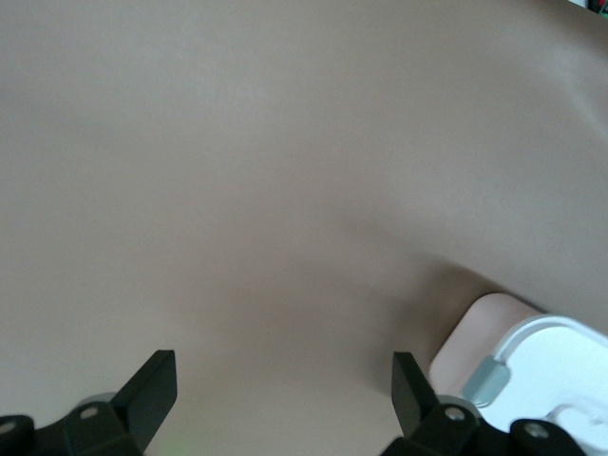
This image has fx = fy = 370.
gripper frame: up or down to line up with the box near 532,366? In the gripper frame, pointing straight at the box near 532,366 requires the gripper to move down.
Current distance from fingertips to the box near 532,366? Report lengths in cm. The box near 532,366 is located 41.5 cm from the end effector's fingertips.
